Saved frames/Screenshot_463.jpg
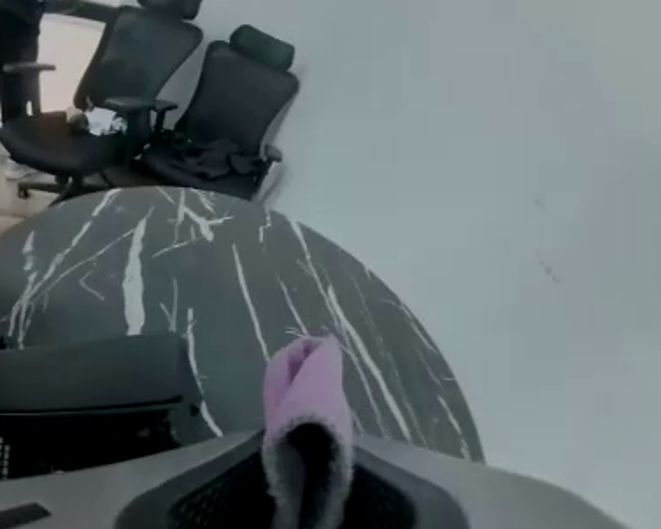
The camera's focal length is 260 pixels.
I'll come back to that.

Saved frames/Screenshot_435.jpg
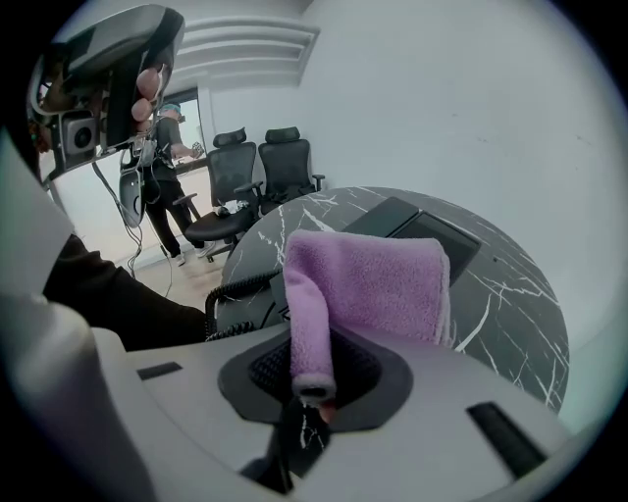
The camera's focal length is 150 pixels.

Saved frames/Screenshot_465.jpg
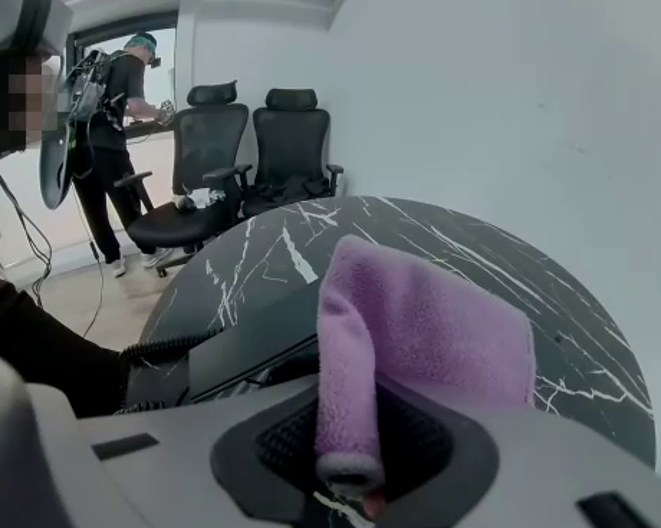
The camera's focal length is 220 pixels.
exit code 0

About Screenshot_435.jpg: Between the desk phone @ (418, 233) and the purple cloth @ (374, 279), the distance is 7.9 centimeters.
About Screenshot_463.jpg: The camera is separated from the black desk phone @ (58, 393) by 8.8 centimeters.
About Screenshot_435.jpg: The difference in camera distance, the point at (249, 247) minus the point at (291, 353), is 19.1 centimeters.
